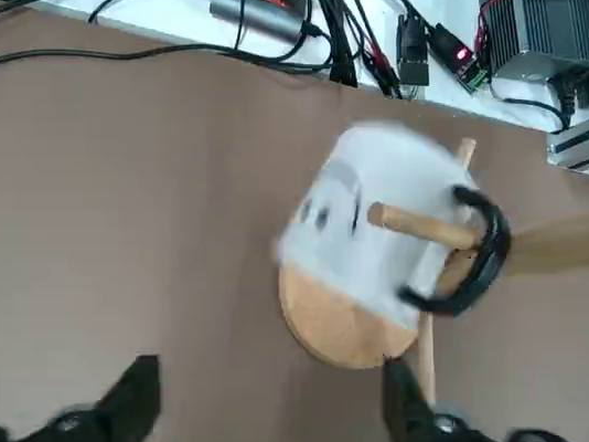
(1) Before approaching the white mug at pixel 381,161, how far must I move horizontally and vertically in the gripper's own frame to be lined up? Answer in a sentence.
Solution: Aligning the claw with the white mug at pixel 381,161 in the end effector's frame takes 0.048 meters right and 0.076 meters up.
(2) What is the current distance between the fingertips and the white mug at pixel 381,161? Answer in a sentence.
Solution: The distance separating the white mug at pixel 381,161 from the fingertips is 0.108 meters.
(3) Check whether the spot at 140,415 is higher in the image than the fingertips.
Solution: No.
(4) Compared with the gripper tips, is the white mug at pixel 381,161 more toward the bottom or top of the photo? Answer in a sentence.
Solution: The white mug at pixel 381,161 is nearer the top of the photo than the gripper tips.
